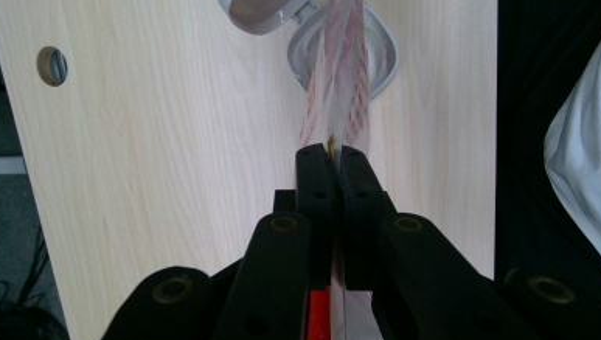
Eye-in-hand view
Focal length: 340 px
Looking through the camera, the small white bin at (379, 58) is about 10 inches away.
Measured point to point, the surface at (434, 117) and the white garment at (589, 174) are 6 inches apart.
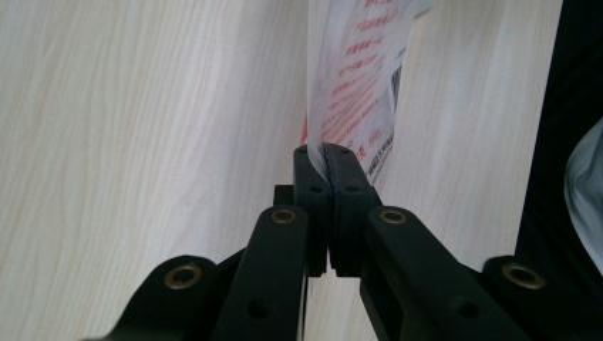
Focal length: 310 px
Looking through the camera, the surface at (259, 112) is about 10 inches away.
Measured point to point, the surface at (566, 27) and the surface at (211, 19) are 14 inches apart.
